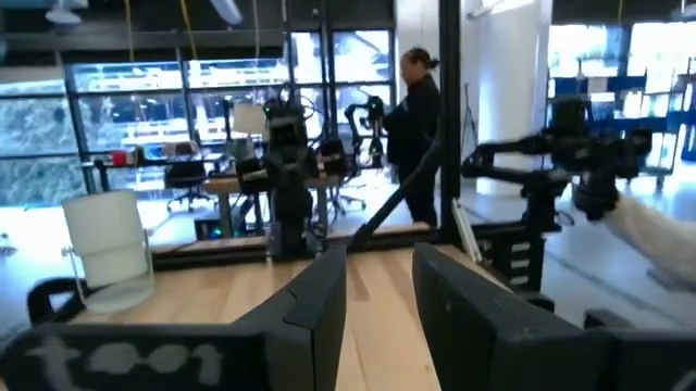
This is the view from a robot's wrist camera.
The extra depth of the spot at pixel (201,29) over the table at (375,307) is 349 cm.
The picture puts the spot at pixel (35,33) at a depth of 395 cm.
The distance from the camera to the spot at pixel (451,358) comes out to 8 cm.
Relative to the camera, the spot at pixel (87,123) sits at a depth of 415 cm.
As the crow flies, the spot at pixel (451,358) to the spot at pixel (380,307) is 50 cm.
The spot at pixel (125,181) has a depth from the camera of 425 cm.
